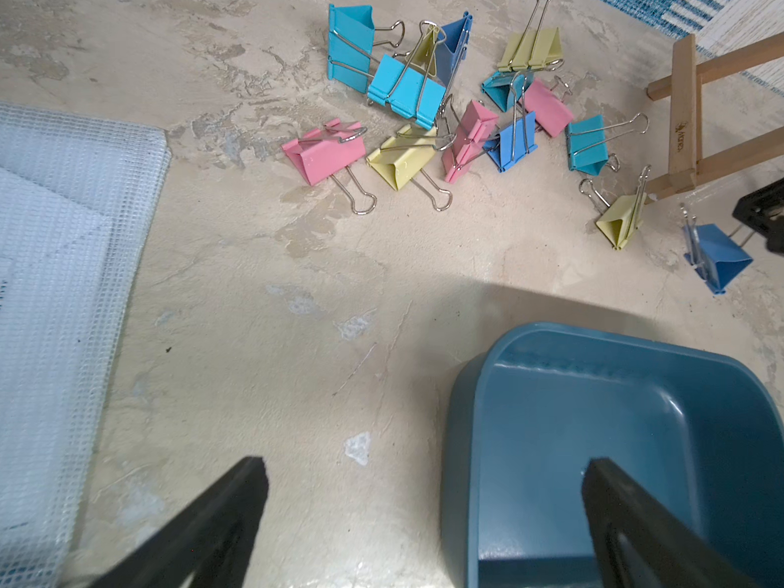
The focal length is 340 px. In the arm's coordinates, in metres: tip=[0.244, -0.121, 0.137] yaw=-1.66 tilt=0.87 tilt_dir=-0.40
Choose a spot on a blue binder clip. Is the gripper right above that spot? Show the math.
Blue binder clip: pixel (353, 29)
Where the gripper would land: (361, 440)
Error right in the image ≈ -0.029 m
Error up in the image ≈ 0.249 m
Image right, in the arm's axes = (cos(yaw), sin(yaw)) = (cos(-1.66), sin(-1.66)) = (-0.089, -0.996)
Image up, in the arm's axes = (-sin(yaw), cos(yaw)) = (0.996, -0.089)
Move = error right × image right + error up × image up = -0.029 × (-0.089, -0.996) + 0.249 × (0.996, -0.089) = (0.251, 0.007) m
Goal = tip + move = (0.244, -0.121) + (0.251, 0.007) = (0.495, -0.114) m
Length of the move = √(0.251² + 0.007²) = 0.251 m
Lined up (within 0.02 m)? 0.251 ≥ 0.02, so no
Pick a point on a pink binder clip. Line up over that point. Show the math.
Pink binder clip: pixel (552, 114)
Where the gripper would land: (361, 440)
Error right in the image ≈ 0.158 m
Error up in the image ≈ 0.262 m
Image right, in the arm's axes = (cos(yaw), sin(yaw)) = (cos(-1.66), sin(-1.66)) = (-0.089, -0.996)
Image up, in the arm's axes = (-sin(yaw), cos(yaw)) = (0.996, -0.089)
Move = error right × image right + error up × image up = 0.158 × (-0.089, -0.996) + 0.262 × (0.996, -0.089) = (0.247, -0.181) m
Goal = tip + move = (0.244, -0.121) + (0.247, -0.181) = (0.491, -0.302) m
Length of the move = √(0.247² + (-0.181)²) = 0.306 m
Lined up already (within 0.02 m)? 0.306 ≥ 0.02, so no
